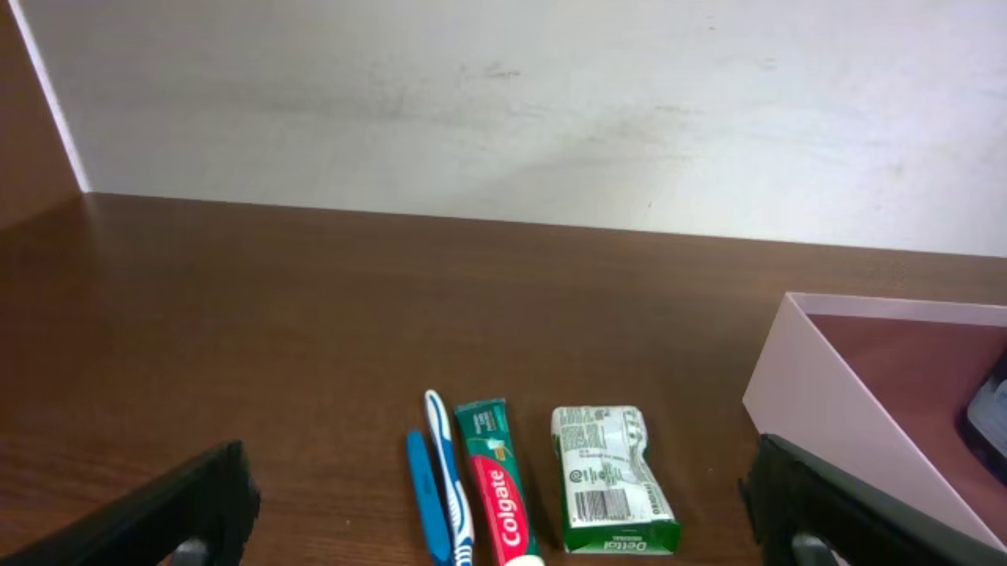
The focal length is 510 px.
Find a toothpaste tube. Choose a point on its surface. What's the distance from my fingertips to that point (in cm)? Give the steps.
Where the fingertips would meet: pixel (500, 465), depth ≈ 9.5 cm
Toothpaste tube: pixel (480, 415), depth ≈ 32.8 cm
Ahead = object depth - fingertip depth = 32.8 - 9.5 = 23.3 cm
Right of the fingertips ≈ -1.5 cm
Down from the fingertips ≈ 5.0 cm
Straight-line distance = sqrt(ahead^2 + right^2 + down^2) = sqrt(23.3^2 + (-1.5)^2 + 5.0^2) = 23.9 cm
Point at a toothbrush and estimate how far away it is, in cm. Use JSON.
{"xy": [438, 422], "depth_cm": 32.2}
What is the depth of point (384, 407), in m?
0.345
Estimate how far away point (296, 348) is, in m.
0.397
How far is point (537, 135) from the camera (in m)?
0.583
